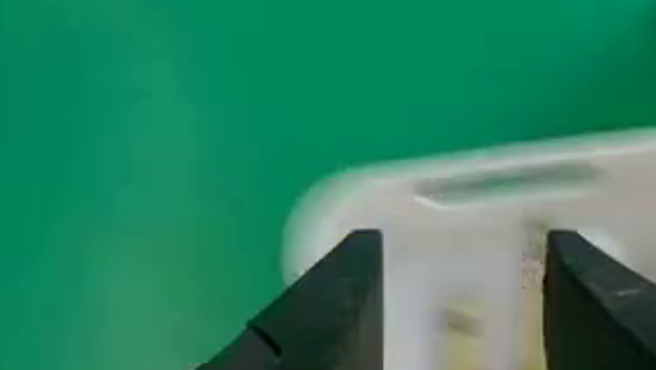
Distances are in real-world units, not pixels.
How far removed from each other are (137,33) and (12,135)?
0.062 m

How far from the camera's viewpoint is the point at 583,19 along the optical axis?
31.8 cm

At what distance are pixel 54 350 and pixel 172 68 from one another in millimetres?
114

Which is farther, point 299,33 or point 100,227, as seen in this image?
point 299,33

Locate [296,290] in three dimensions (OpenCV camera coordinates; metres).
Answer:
(-0.003, 0.012, 0.086)

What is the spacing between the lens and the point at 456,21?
1.037ft

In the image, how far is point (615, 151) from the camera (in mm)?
215

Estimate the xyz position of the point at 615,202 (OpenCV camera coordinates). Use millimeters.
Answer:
(100, 6, 253)

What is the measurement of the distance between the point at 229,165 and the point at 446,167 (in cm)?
10.9

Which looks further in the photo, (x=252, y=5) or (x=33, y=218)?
(x=252, y=5)

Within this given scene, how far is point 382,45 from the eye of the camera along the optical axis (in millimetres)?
312

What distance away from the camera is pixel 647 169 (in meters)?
0.226

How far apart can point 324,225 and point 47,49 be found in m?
0.160

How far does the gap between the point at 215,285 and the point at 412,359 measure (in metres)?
0.076

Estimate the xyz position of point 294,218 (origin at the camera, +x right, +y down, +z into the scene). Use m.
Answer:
(-0.012, 0.012, 0.289)

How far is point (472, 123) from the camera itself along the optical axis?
11.88 inches

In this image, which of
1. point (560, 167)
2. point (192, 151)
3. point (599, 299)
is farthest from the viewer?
point (192, 151)

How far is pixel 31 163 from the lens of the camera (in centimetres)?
29.4

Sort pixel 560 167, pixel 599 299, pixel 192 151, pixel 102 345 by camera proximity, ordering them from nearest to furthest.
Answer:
pixel 599 299, pixel 560 167, pixel 102 345, pixel 192 151

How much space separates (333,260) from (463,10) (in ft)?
0.809

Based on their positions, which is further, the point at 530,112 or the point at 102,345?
the point at 530,112

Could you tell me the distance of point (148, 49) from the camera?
1.014 ft

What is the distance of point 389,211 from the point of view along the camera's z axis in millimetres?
236
